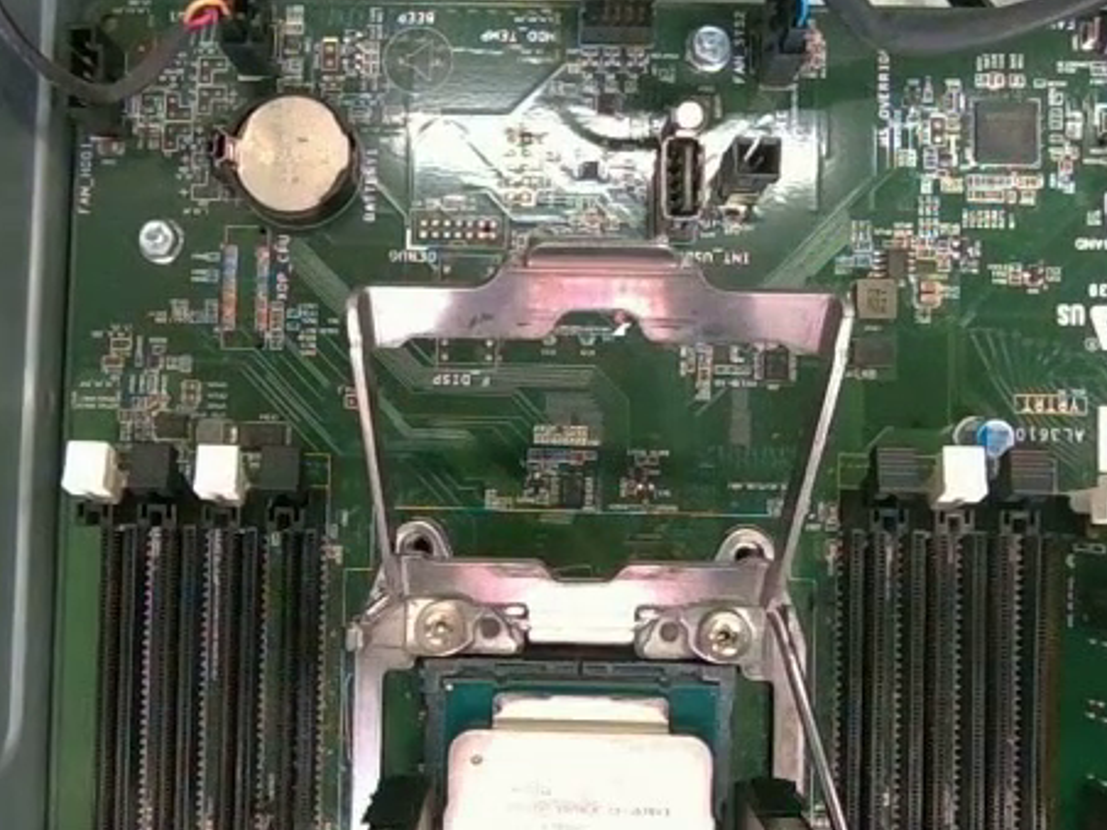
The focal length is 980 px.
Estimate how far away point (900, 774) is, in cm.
16.1
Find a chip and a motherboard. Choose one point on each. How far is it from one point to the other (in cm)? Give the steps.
Chip: at (1007, 126), depth ≈ 16.7 cm
Motherboard: at (1051, 561), depth ≈ 15.6 cm
Gap in the image plane ≈ 7.4 cm
Depth gap = 16.7 - 15.6 = 1.1 cm
Distance = sqrt(gap in the image plane^2 + depth gap^2) = sqrt(7.4^2 + 1.1^2) = 7.5 cm
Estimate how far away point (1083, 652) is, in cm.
15.0
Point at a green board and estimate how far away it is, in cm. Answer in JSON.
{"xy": [953, 187], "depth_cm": 16.7}
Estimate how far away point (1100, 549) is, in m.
0.15
